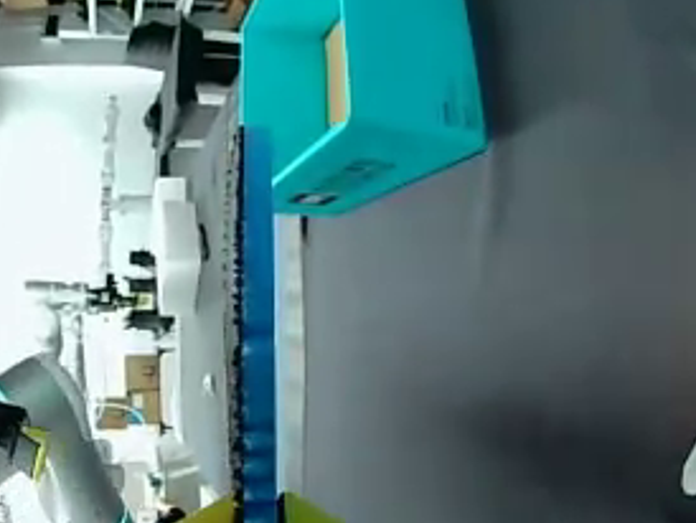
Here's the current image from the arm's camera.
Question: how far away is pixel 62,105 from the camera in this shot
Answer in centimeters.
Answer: 436 cm

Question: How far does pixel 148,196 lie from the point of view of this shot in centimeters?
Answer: 423 cm

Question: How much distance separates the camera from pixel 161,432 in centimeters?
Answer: 428 cm

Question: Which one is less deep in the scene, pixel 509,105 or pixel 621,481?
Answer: pixel 621,481

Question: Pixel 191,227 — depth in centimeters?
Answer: 205 cm

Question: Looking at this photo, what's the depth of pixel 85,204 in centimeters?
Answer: 437 cm

